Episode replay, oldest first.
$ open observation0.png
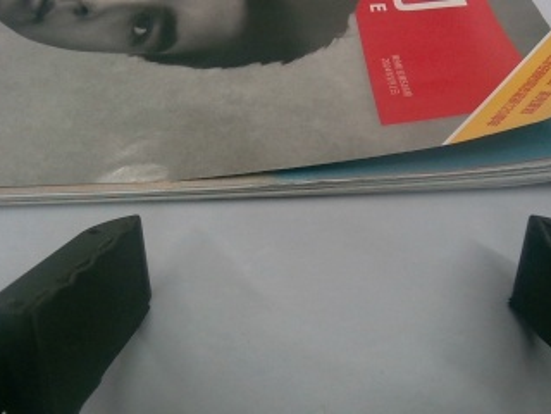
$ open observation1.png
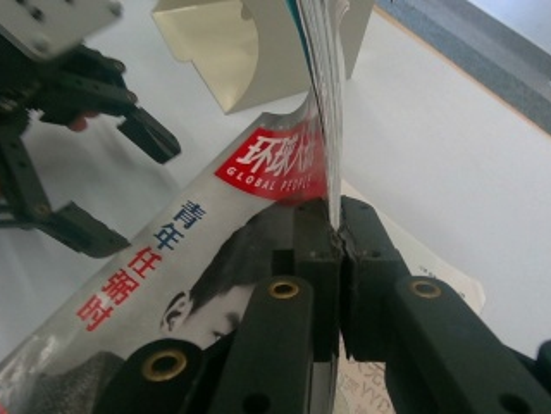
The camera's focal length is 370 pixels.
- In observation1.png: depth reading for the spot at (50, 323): 0.226 m
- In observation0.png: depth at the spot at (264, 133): 0.117 m
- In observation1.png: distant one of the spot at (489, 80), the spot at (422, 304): the spot at (489, 80)
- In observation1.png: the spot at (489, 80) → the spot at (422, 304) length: 1.670 m
